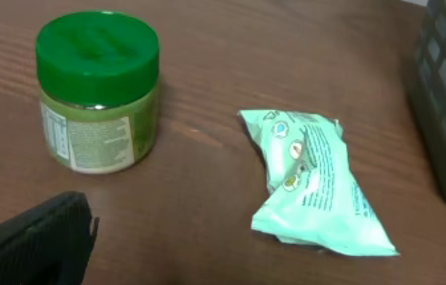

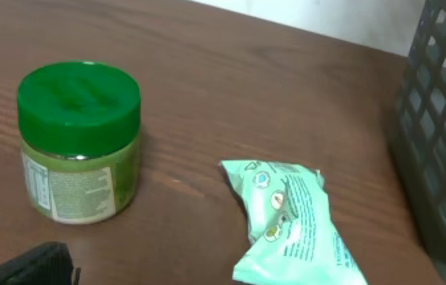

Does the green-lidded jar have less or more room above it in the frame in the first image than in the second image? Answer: Less.
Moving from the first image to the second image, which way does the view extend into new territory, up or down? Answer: Up.
